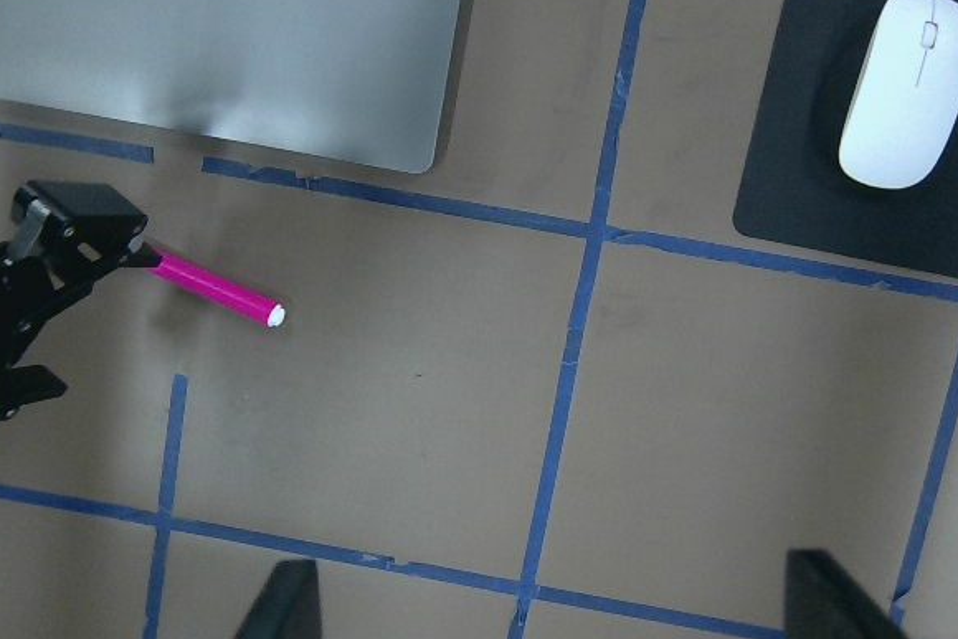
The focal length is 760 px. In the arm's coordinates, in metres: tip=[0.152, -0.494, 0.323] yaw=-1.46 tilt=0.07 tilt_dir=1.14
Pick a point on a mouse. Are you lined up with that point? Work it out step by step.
Mouse: at (914, 73)
Spot straight below the gripper: (540, 356)
Offset right in the picture ≈ 0.212 m
Offset up in the picture ≈ 0.165 m
Picture right, in the arm's axes = (cos(yaw), sin(yaw)) = (cos(-1.46), sin(-1.46)) = (0.111, -0.994)
Picture up, in the arm's axes = (-sin(yaw), cos(yaw)) = (0.994, 0.111)
Move = offset right × picture right + offset up × picture up = 0.212 × (0.111, -0.994) + 0.165 × (0.994, 0.111) = (0.188, -0.192) m
New position = tip + move = (0.152, -0.494) + (0.188, -0.192) = (0.340, -0.686) m
Distance to move = √(0.188² + (-0.192)²) = 0.269 m
Lined up (within 0.02 m)? 0.269 ≥ 0.02, so no
